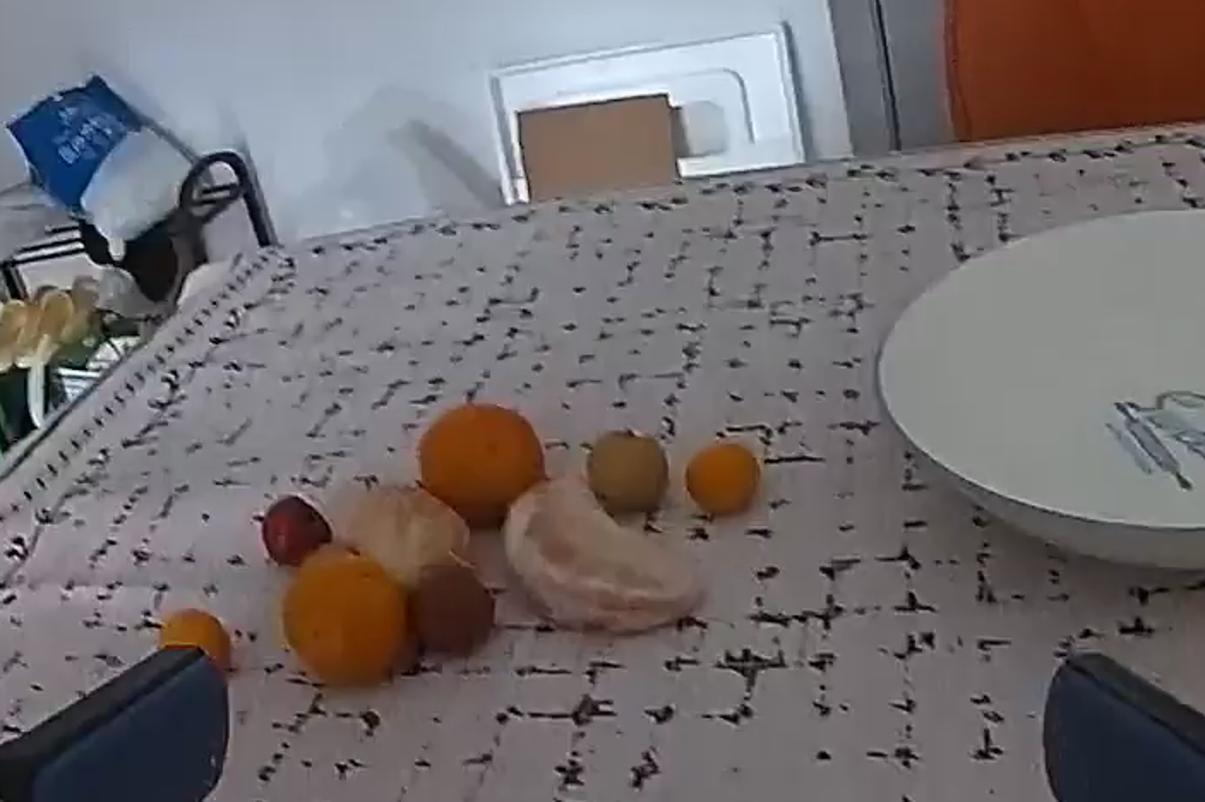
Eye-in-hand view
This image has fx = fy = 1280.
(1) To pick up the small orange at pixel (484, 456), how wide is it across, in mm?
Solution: 40
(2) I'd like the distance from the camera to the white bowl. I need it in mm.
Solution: 425
